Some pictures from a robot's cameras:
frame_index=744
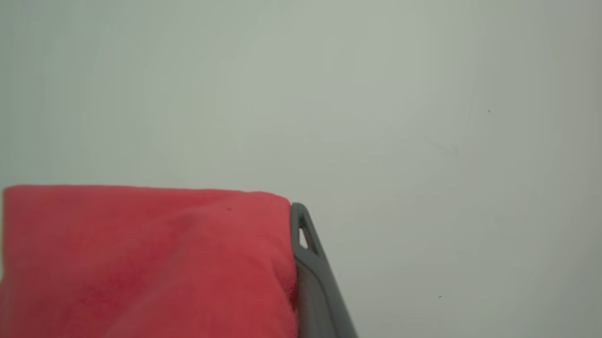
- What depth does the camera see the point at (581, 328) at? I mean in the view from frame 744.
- ~0.606 meters.
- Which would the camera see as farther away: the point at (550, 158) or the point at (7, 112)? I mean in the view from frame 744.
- The point at (550, 158).
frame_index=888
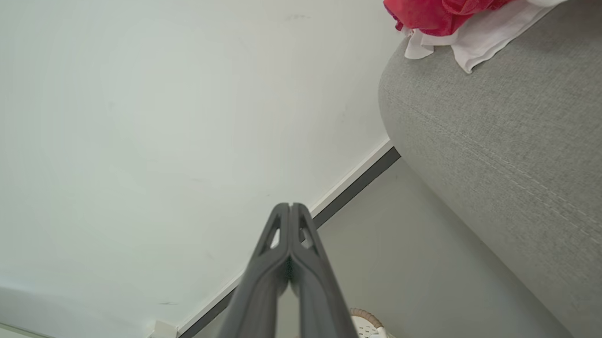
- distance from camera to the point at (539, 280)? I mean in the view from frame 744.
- ~0.568 meters.
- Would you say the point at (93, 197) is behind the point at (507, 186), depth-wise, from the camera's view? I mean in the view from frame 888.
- Yes.
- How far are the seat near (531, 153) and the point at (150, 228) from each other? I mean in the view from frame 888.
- ~0.811 meters.
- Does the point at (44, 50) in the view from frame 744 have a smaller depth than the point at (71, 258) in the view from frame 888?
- Yes.
